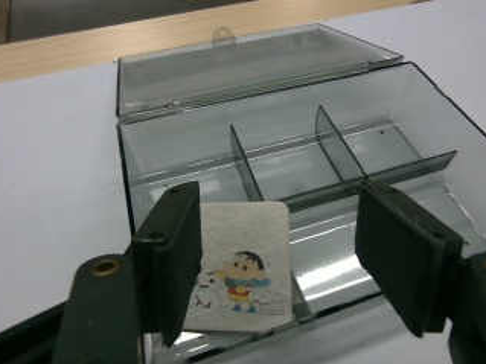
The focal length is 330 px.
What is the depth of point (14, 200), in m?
0.198
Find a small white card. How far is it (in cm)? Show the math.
Pixel: (239, 299)
Opposite edges: (238, 203), (238, 329)
Apparent span = 329 - 203 = 126 px
True span ≈ 5.6 cm
Distance = focal length · true span / apparent span = 330 · 5.6 / 126 = 14.7 cm
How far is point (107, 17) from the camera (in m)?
1.584
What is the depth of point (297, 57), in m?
0.262
